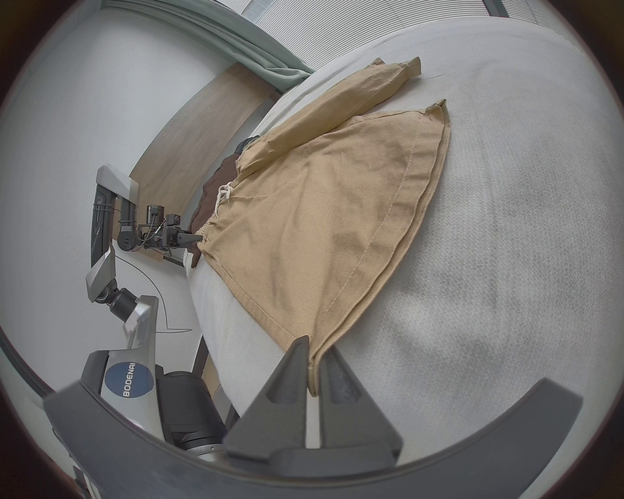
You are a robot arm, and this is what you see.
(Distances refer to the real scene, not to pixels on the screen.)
The Euclidean distance from the point at (x=278, y=257) to the point at (x=224, y=337) measures 14.6 cm.
Between the point at (x=278, y=257) and the point at (x=172, y=292), the lens is nearest to the point at (x=278, y=257).
The distance between the lens and the point at (x=224, y=337) is 19.7 cm.
Between the point at (x=456, y=246) and the point at (x=217, y=268), the nearer to the camera turns out to be the point at (x=456, y=246).
The image puts the point at (x=424, y=193) at a depth of 8.9 cm.
The point at (x=379, y=377) lies at roughly 7.3 cm from the camera.
